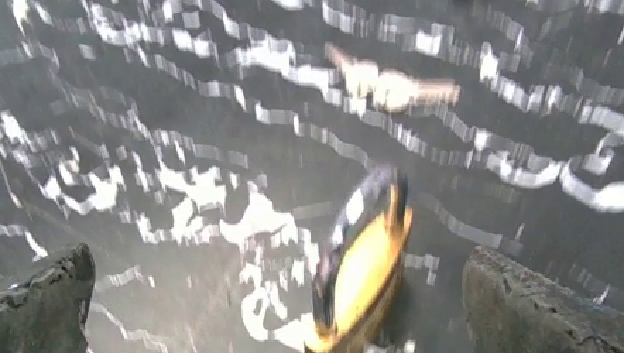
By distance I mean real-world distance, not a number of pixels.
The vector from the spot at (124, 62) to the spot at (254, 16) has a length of 8.8 cm.
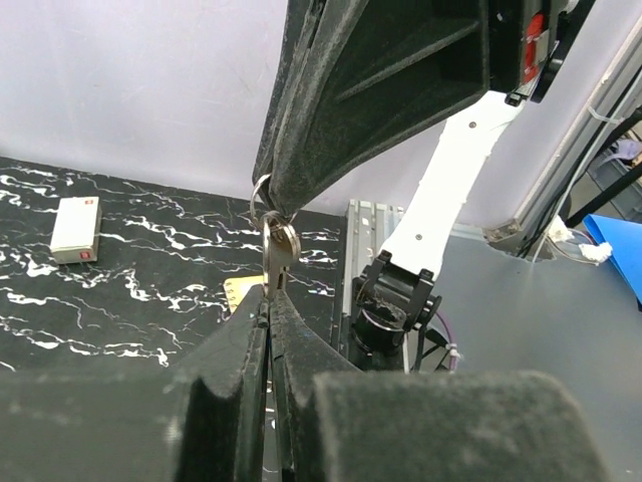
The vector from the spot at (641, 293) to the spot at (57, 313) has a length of 86.2 cm.
